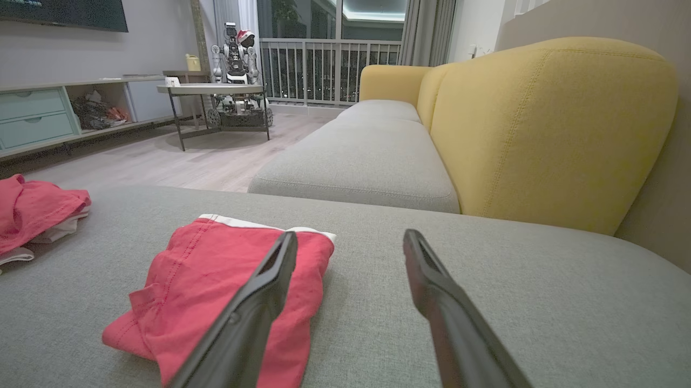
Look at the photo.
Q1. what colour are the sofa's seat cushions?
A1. the seat cushions are grey.

Q2. How far is the spot at pixel <460, 115> from where the picture was taken? Round it.
A2. about 0.8 m

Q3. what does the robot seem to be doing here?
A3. folding or picking up clothes

Q4. At what distance from the camera does the spot at pixel <95, 365> appear? Round it.
A4. about 0.2 m

Q5. What's the depth to the spot at pixel <157, 366>? Round it.
A5. about 0.2 m

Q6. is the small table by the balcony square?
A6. no, its top is rounded

